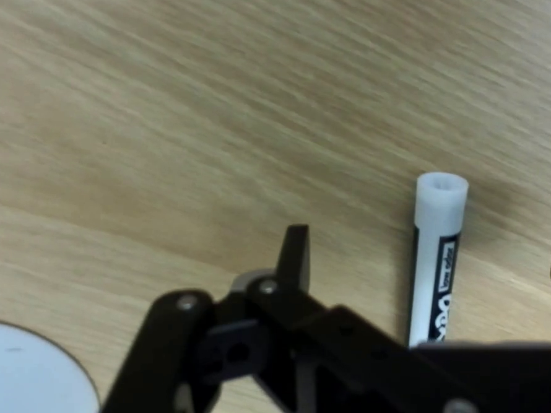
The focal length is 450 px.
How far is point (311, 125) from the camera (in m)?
0.165
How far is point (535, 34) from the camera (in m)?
0.153
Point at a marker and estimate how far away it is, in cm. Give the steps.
Position in the image: (441, 187)
Edge pixels: (413, 258), (455, 261)
Size in the image = sqrt((455 - 413)**2 + (261 - 258)**2) = 42 px
Actual size ~ 1.5 cm
Distance = focal length * actual size / size in the image = 450 * 1.5 / 42 = 16.1 cm
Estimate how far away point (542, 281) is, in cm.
19.4
